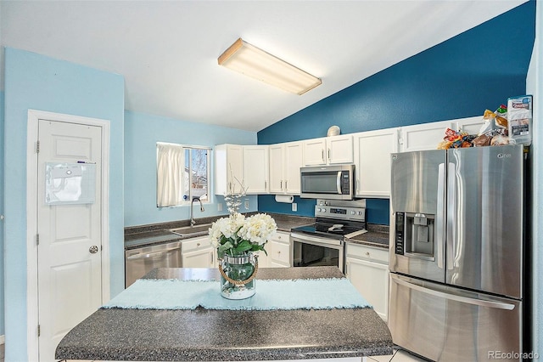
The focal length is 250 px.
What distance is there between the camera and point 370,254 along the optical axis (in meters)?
2.63

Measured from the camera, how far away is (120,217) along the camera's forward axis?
2.49 metres

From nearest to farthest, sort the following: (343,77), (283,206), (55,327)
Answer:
1. (55,327)
2. (343,77)
3. (283,206)

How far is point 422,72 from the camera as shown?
9.40 feet

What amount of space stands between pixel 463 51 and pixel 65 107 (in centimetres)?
392

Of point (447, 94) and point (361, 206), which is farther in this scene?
point (361, 206)

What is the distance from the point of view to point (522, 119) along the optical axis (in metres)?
1.75

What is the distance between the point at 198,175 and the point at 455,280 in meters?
3.37

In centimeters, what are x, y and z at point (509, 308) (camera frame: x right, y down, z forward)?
(165, 89, 172)

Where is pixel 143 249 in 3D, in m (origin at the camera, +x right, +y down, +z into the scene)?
(-1.38, 0.74, 2.67)

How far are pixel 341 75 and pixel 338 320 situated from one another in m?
2.84

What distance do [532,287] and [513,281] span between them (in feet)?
0.36

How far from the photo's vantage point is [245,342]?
0.99m

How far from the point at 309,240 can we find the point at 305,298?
1.80 m

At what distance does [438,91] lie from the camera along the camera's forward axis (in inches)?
109

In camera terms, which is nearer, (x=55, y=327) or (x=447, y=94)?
(x=55, y=327)

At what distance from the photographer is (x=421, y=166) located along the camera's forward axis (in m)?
2.16

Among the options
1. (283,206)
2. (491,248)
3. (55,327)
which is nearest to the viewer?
(491,248)

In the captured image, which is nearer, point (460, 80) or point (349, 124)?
point (460, 80)

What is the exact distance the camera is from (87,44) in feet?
6.68

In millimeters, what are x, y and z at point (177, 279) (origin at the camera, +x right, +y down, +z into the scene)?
(-600, 633, 1587)

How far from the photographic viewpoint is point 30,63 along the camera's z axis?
6.62 feet

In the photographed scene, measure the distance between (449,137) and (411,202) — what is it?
2.14 ft
